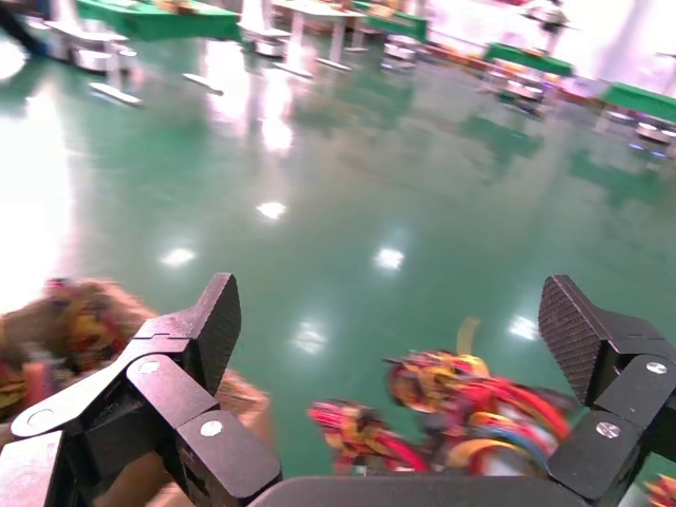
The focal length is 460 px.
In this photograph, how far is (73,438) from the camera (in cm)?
8.5

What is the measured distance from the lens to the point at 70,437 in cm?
8.4

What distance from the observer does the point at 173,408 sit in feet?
0.283

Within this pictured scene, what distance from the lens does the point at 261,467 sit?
7.3 cm

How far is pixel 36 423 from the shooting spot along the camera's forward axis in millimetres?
85

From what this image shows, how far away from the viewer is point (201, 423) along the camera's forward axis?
8.2cm

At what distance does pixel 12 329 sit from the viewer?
0.452 metres

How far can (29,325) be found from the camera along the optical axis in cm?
46.7

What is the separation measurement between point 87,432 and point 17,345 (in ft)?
1.457

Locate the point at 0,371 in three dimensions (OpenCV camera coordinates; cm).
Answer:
(-30.5, 10.7, 42.7)

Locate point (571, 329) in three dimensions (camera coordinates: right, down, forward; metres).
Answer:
(0.064, 0.021, 0.122)

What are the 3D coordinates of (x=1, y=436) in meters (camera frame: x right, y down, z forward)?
(-0.275, 0.150, 0.385)

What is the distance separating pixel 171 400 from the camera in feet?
0.288
